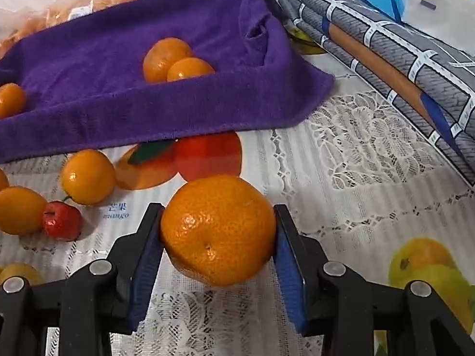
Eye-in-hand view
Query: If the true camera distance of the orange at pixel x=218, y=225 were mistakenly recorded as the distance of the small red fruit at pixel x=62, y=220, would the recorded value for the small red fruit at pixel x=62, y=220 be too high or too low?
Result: too low
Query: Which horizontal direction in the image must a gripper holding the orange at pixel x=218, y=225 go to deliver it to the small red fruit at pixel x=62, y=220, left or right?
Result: left
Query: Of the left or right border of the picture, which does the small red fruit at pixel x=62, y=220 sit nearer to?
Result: left
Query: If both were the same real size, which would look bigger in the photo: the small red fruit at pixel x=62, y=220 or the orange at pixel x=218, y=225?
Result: the orange
